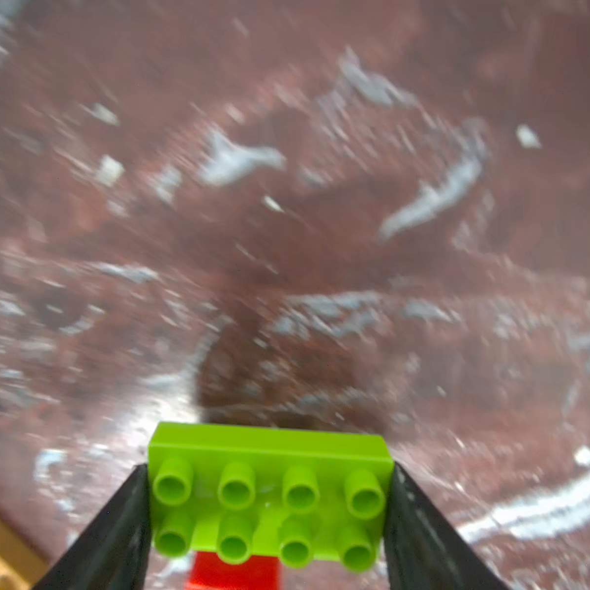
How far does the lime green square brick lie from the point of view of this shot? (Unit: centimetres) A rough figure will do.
8 centimetres or so.
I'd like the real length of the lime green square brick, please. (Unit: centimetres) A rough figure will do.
Probably 6 centimetres.
